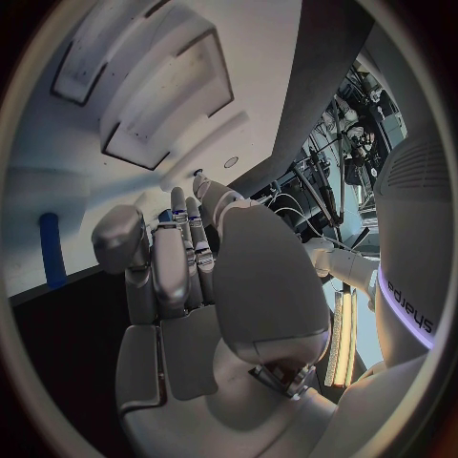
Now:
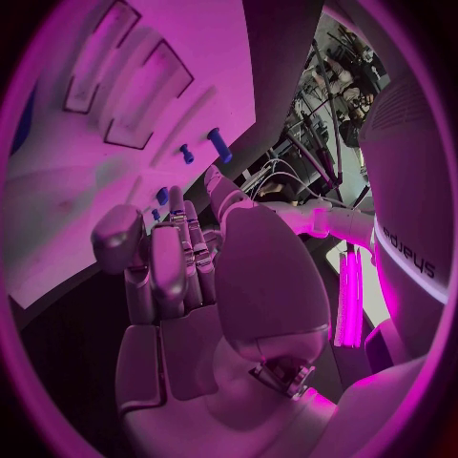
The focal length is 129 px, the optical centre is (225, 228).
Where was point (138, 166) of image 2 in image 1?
[144, 184]
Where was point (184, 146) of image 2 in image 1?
[199, 171]
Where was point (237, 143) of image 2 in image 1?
[248, 173]
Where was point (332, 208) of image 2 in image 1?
[334, 249]
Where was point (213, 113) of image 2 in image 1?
[236, 141]
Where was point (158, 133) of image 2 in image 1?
[175, 153]
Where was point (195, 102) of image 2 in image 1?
[221, 125]
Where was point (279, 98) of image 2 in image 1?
[297, 135]
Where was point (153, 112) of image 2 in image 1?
[174, 126]
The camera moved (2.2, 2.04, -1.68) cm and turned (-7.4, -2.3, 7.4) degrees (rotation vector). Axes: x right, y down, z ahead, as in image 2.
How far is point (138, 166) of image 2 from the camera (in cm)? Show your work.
Same point in image 1: (144, 184)
Lens distortion: too large to triangulate
Depth ~ 12.9 cm
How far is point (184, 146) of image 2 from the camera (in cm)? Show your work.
Same point in image 1: (199, 171)
Lens distortion: too large to triangulate
Depth ~ 15.2 cm
